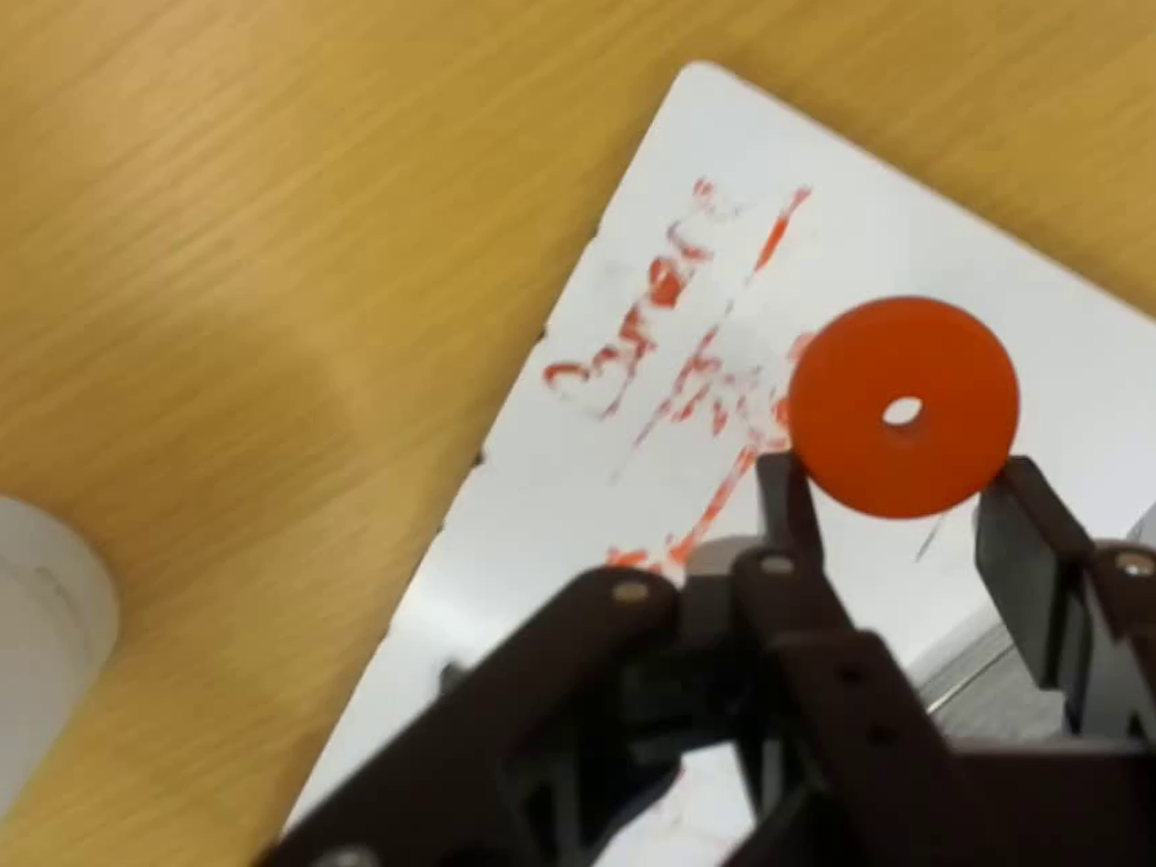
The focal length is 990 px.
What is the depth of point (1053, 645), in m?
0.137
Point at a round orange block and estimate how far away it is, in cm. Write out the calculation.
Position in the image: (909, 349)
Endpoints: (787, 407), (1018, 407)
Apparent span = 1018 - 787 = 231 px
True span: about 3.7 cm
Depth = focal length * true span / apparent span = 990 * 3.7 / 231 = 15.9 cm
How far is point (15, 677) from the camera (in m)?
0.214
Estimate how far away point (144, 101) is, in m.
0.211
